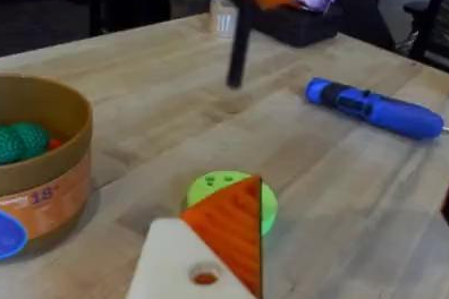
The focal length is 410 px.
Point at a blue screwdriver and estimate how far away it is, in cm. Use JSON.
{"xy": [399, 116], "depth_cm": 59.7}
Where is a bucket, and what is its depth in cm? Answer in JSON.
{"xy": [3, 210], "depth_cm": 28.7}
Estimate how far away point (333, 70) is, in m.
0.780
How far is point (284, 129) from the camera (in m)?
0.572
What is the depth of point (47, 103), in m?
0.372
